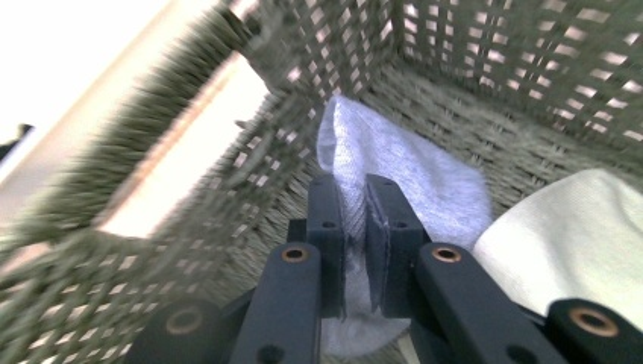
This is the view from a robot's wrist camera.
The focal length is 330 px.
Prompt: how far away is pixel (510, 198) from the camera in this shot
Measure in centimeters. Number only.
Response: 16.1

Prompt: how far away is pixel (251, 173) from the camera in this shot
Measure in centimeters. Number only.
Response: 15.8

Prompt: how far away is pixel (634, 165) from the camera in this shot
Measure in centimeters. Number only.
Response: 15.1

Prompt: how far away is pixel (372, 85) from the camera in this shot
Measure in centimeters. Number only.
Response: 20.3

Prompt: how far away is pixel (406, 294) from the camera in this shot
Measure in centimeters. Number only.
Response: 7.9

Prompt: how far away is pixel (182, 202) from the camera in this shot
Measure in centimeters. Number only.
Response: 13.7

